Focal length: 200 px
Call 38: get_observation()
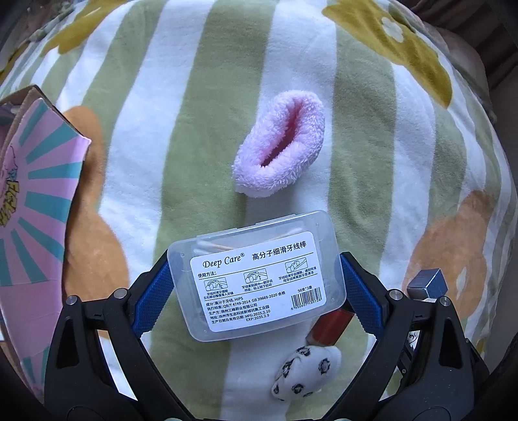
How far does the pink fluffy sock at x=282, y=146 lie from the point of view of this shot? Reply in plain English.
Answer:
It's roughly 11.7 centimetres from the lens.
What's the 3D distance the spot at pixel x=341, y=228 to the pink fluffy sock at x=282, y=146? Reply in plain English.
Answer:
They're about 7.6 centimetres apart.
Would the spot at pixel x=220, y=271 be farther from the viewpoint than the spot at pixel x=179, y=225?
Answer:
no
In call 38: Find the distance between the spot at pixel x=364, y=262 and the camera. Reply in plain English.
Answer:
It's 14.1 centimetres away.
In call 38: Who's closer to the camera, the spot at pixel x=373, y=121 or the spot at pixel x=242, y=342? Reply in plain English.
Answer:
The spot at pixel x=242, y=342, I think.
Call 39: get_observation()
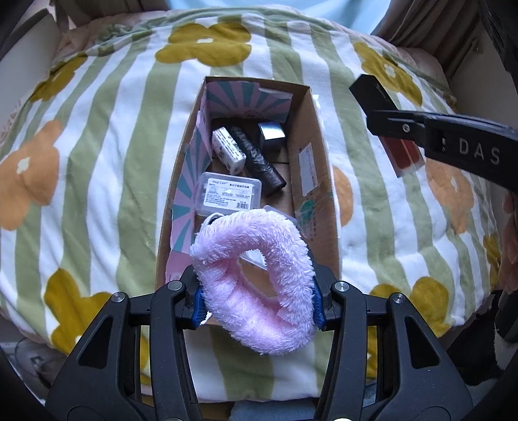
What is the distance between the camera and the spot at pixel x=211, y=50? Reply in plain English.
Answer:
Depth: 38.9 centimetres.
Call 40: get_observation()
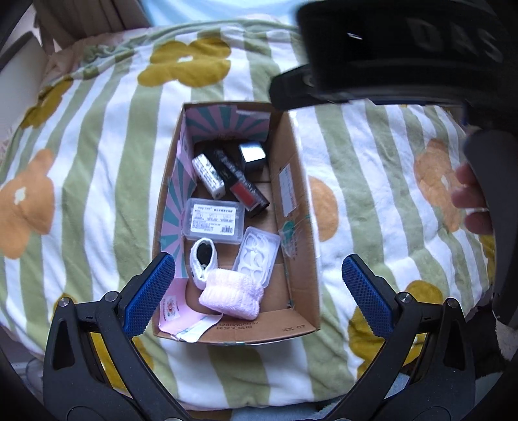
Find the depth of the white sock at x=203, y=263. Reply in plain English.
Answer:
27.1 centimetres from the camera.
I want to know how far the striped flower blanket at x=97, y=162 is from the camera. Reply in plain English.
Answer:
32.7 centimetres.
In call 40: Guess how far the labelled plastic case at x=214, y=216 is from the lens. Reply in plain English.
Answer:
I'd say 30.5 centimetres.
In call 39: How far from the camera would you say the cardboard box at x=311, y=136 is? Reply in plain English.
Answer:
The camera is 27.9 centimetres from the cardboard box at x=311, y=136.
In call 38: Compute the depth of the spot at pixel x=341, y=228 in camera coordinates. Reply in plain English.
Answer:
14.3 centimetres.
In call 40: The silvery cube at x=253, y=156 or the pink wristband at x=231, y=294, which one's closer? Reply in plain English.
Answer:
Going with the pink wristband.
